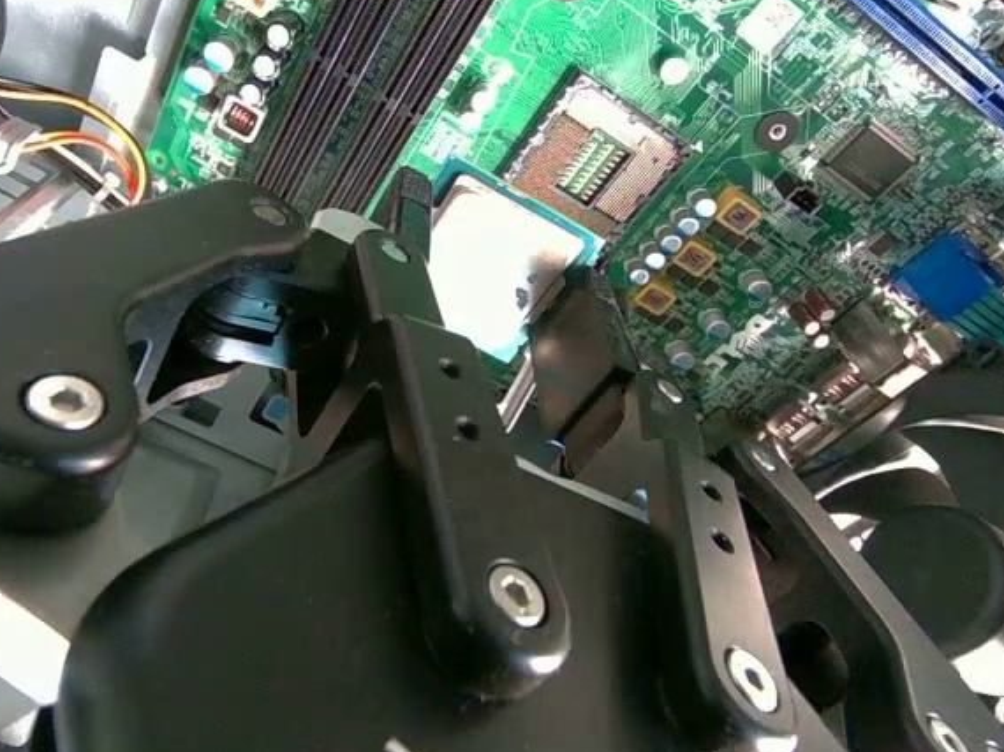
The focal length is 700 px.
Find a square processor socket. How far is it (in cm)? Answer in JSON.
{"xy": [596, 159], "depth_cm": 20.7}
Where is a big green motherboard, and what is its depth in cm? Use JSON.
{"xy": [747, 127], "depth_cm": 19.9}
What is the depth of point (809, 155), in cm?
20.2
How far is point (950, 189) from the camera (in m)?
0.21
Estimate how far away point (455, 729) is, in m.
0.06
